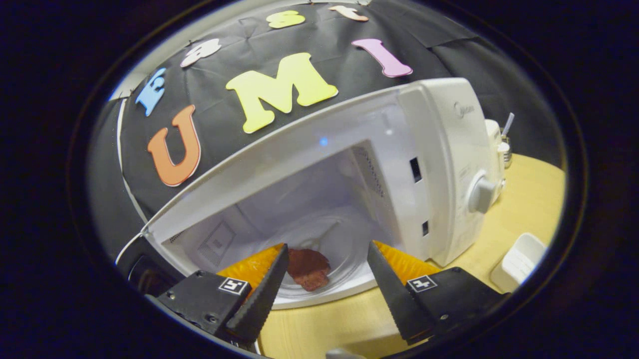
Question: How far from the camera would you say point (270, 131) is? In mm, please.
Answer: 487 millimetres

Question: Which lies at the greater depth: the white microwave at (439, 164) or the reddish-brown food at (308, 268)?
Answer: the reddish-brown food

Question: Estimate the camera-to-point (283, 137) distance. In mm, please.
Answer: 85 millimetres

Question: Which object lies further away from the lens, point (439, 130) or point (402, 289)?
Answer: point (439, 130)

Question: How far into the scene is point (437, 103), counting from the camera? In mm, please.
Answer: 72 millimetres

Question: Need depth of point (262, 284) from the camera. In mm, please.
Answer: 72 millimetres

